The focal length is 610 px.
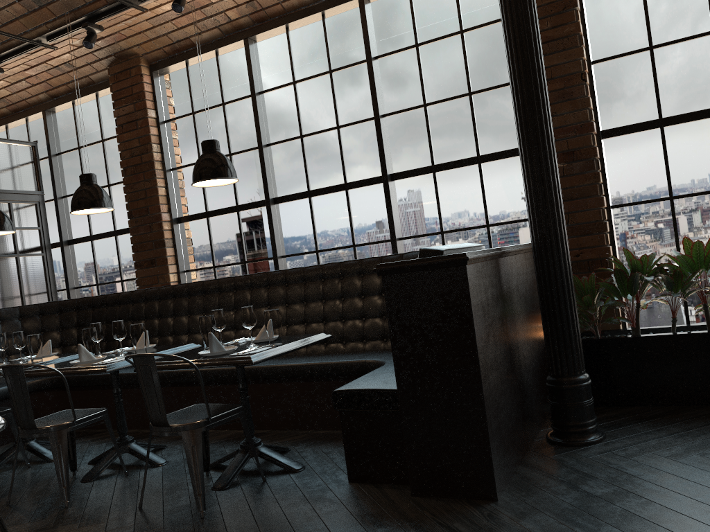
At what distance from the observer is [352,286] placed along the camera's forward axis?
488cm

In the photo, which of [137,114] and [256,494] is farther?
[137,114]

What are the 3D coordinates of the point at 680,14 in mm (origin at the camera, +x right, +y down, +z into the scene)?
(2258, -1748, 4265)

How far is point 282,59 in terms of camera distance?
5738 millimetres

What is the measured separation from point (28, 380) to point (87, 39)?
3.11 meters

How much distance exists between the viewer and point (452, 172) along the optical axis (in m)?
5.07

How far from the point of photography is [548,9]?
4.45 m

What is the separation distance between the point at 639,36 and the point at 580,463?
3.05 m

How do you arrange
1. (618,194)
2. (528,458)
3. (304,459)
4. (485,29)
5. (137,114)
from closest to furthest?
(528,458)
(304,459)
(618,194)
(485,29)
(137,114)

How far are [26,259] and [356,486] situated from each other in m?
5.32

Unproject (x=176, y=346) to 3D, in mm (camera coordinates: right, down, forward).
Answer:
(-1272, 576, 4381)

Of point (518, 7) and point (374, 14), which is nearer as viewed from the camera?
point (518, 7)

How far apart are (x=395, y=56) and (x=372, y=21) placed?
0.38 m

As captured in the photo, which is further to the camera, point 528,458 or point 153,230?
point 153,230

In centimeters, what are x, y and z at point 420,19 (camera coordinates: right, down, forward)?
(54, -205, 511)

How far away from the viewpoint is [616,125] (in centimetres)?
449

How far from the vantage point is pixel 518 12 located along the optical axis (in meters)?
3.47

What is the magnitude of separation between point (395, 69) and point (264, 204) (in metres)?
1.76

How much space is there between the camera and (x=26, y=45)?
544 cm

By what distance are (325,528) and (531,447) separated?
1358 millimetres

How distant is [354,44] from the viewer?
5.39 meters

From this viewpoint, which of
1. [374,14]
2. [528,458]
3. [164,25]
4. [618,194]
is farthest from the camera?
[164,25]

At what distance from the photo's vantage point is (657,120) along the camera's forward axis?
4.35 m
